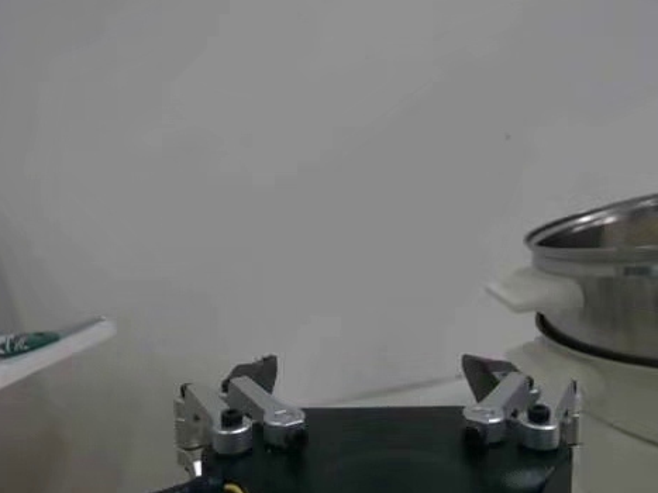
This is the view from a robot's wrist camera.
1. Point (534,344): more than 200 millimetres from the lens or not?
yes
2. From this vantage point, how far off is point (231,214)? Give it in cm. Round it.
69
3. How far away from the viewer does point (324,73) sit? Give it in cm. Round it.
65
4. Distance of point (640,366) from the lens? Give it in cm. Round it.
27
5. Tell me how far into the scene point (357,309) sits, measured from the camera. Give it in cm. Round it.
68
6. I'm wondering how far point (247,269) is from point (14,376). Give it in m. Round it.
0.32
